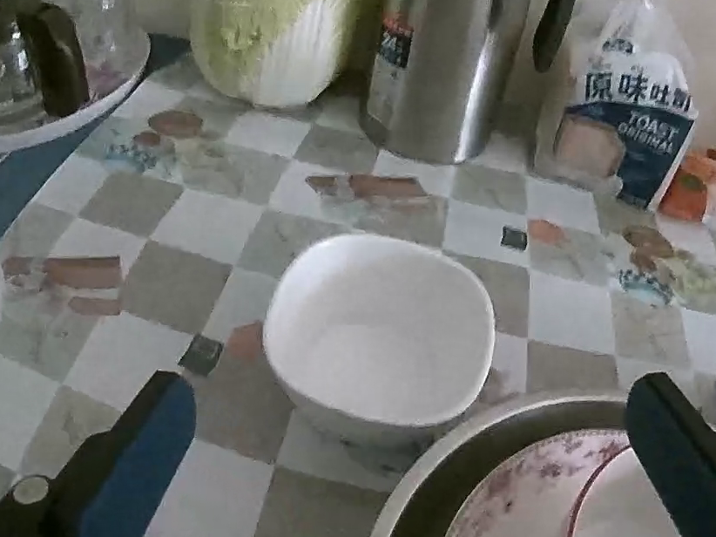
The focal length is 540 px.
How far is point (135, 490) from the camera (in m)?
0.08
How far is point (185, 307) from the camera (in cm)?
31.4
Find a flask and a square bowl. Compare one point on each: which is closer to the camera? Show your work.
Flask: at (462, 3), depth ≈ 39.1 cm
Square bowl: at (380, 330), depth ≈ 31.7 cm
Depths: 31.7 < 39.1
Answer: square bowl
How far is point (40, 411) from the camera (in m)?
0.24
